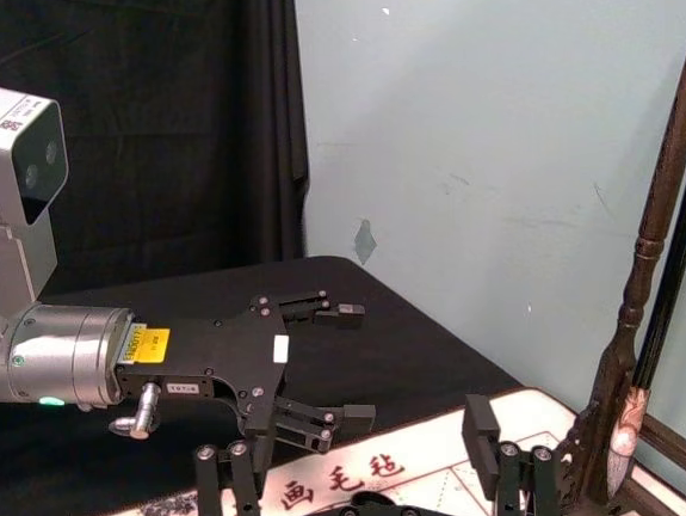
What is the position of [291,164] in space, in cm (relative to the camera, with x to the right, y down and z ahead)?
(-9.7, -17.7, 89.3)

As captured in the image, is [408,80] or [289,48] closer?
[408,80]

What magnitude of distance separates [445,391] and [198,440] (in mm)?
228

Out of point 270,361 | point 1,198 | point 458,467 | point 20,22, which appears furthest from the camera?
point 20,22

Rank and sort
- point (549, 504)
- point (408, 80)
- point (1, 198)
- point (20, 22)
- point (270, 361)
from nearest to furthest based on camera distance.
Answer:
point (549, 504) < point (1, 198) < point (270, 361) < point (408, 80) < point (20, 22)

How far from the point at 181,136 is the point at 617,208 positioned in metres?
0.748

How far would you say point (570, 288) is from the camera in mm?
409

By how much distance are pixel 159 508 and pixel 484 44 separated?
1.593ft

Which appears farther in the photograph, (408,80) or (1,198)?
(408,80)

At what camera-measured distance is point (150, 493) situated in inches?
13.17

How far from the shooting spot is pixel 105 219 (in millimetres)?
854

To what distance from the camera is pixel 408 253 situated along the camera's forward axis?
0.634 m

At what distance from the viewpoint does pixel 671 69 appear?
1.026 ft

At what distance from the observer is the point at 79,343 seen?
0.835 ft

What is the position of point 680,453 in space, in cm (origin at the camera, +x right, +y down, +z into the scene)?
(17.5, 10.1, 23.9)

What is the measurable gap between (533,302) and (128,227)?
2.394ft

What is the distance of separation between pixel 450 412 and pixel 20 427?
0.371 meters

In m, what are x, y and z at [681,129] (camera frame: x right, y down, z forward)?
(0.159, -0.060, 0.218)

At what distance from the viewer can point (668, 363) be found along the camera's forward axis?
34.0cm

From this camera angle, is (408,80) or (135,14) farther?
(135,14)

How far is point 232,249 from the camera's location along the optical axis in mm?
980

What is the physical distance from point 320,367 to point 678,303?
0.317 m

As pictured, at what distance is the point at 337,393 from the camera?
44.6 cm
